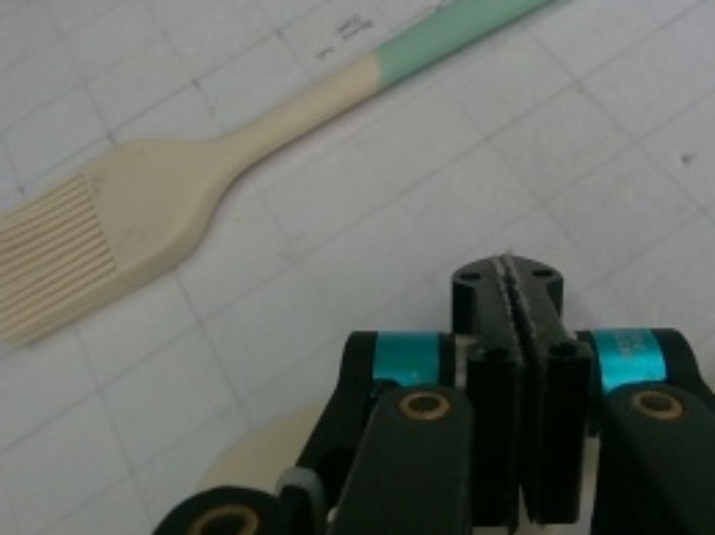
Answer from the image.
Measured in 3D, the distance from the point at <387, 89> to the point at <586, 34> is 4.6 cm.
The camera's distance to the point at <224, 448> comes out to 11.6 cm.
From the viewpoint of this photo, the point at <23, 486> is 12.5 cm away.
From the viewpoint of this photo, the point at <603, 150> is 11.8 cm away.
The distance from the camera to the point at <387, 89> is 13.8 cm.
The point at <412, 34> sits 13.5 cm from the camera.
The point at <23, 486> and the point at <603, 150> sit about 13.3 cm from each other.
